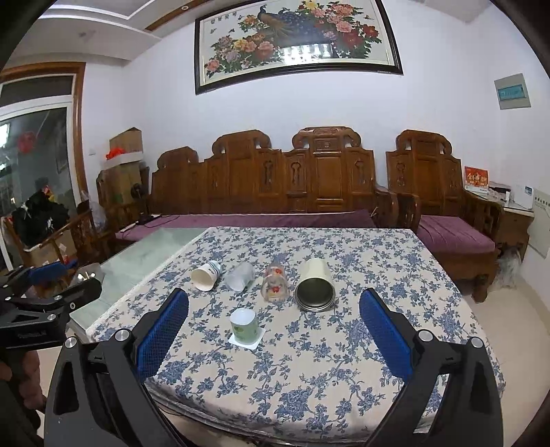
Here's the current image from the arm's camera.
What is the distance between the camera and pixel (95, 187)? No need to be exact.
about 174 centimeters
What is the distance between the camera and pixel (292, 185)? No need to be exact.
about 158 centimeters
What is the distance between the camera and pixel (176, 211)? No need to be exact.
about 192 centimeters
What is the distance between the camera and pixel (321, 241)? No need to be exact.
about 81 centimeters
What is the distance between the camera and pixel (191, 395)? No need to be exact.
about 26 centimeters
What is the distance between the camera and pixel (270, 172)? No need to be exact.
about 162 centimeters
